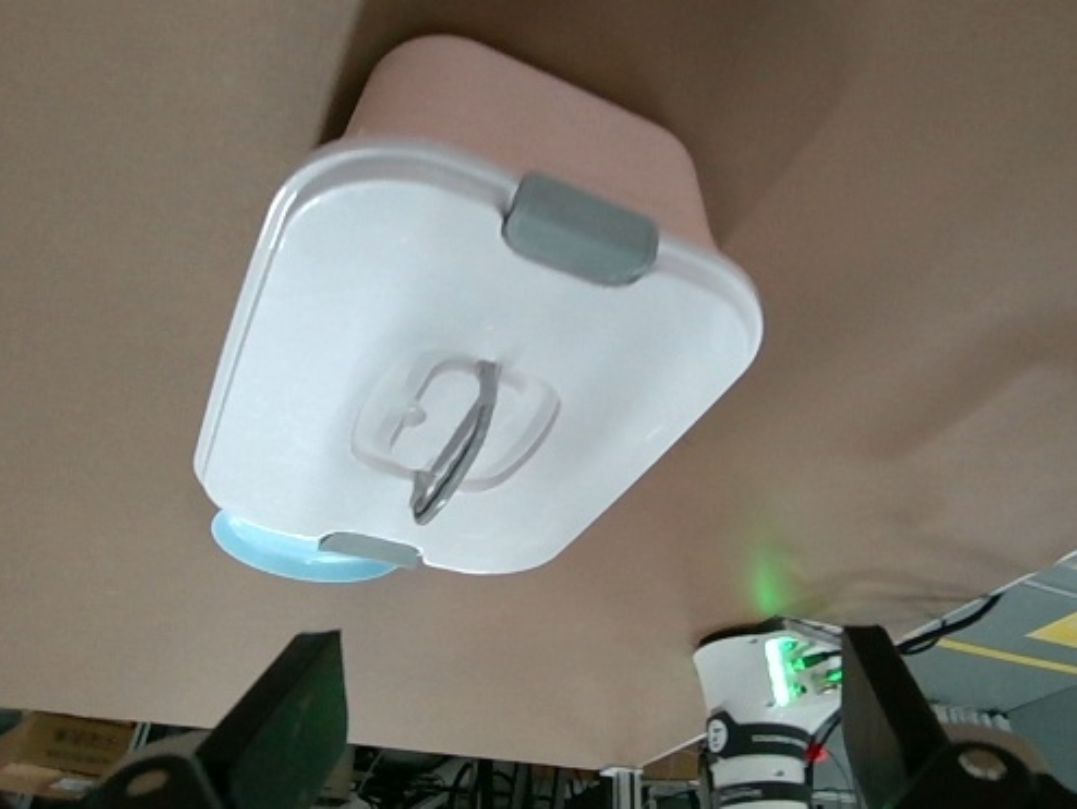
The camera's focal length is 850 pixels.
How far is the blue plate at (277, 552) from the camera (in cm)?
86.1
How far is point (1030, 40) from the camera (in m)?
0.46
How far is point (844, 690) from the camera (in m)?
0.14
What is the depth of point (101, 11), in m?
0.43
